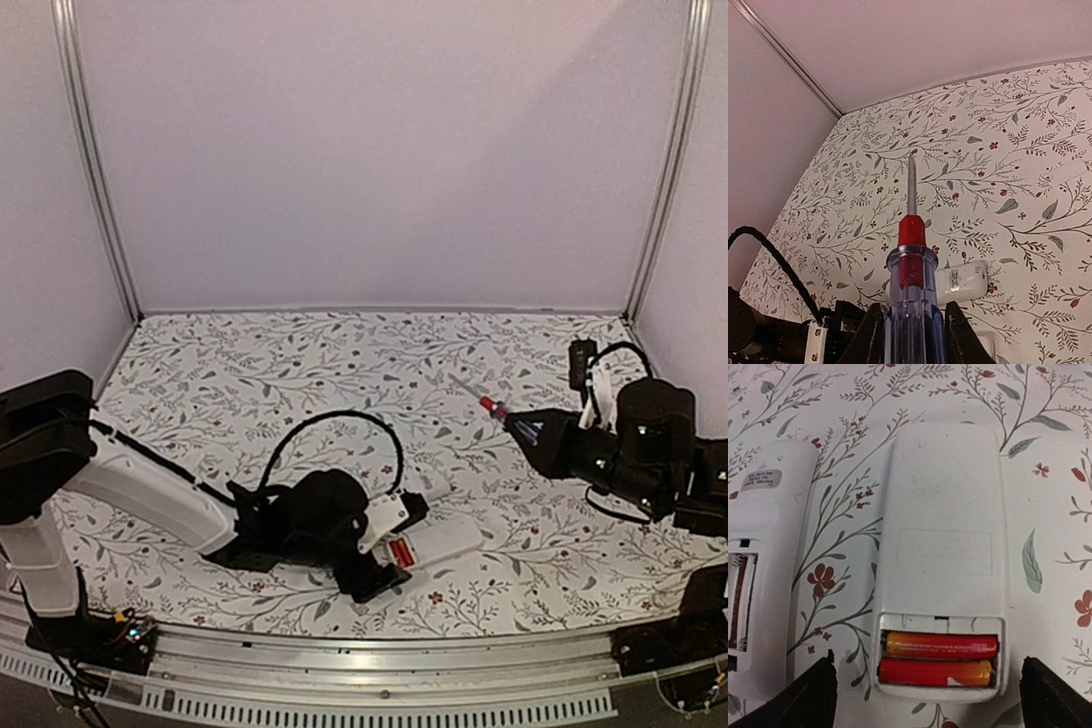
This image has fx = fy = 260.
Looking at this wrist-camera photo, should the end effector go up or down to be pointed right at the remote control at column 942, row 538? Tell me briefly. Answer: Up, in the image.
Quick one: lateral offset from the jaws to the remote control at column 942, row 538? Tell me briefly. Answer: Around 0.005 m right.
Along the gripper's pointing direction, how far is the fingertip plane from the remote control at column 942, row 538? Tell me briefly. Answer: Still 0.032 m.
